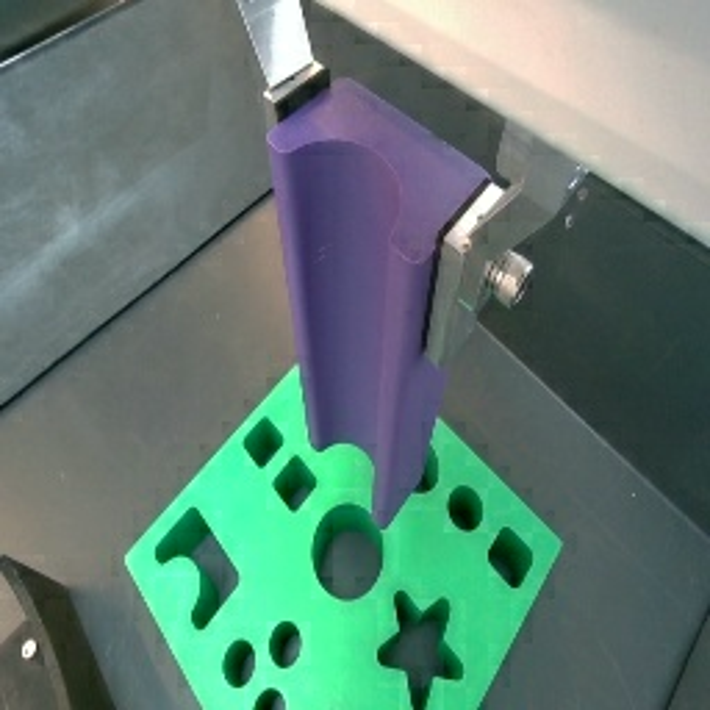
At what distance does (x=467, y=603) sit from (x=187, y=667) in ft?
0.643

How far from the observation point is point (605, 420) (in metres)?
0.391

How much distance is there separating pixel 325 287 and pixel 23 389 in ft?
1.465

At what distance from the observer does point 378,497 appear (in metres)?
0.199

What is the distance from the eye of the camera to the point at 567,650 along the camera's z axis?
1.089ft

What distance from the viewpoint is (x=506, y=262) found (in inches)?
4.40

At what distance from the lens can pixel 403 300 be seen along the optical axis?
0.116 m

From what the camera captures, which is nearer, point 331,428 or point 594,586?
point 331,428

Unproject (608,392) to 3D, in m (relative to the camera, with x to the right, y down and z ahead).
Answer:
(0.228, 0.025, 0.374)

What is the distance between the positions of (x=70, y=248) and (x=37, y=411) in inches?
5.34

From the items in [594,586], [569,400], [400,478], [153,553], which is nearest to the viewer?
[400,478]

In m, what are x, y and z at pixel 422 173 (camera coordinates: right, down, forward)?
(0.021, -0.037, 0.119)

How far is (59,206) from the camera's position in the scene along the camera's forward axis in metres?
0.465

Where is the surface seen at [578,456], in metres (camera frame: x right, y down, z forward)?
(0.214, 0.071, 0.398)

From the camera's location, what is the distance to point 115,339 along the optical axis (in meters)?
0.476

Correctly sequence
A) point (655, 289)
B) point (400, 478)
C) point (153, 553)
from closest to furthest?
point (400, 478) → point (655, 289) → point (153, 553)

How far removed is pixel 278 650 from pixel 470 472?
176mm

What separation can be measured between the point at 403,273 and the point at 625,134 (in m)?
0.053

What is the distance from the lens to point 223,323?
480mm

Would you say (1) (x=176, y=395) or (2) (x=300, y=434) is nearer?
(2) (x=300, y=434)

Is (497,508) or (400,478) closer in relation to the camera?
(400,478)

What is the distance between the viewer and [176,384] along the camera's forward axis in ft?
1.475

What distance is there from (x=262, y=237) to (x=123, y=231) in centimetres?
15.7
